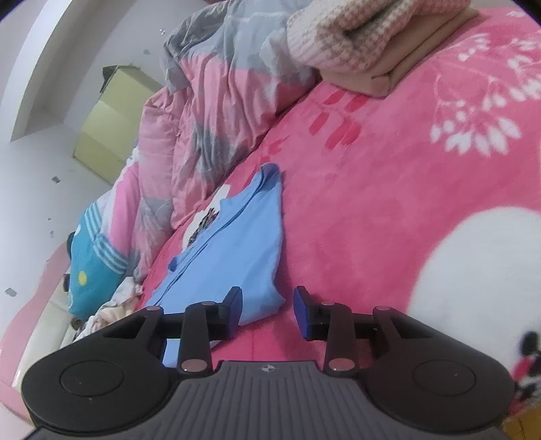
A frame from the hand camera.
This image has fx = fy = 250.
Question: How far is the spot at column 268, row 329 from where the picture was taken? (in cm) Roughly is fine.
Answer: 18

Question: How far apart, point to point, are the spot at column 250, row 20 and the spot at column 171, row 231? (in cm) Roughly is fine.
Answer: 67

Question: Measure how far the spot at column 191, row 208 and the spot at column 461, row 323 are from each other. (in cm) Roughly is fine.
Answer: 66

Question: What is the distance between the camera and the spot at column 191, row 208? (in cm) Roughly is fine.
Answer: 66

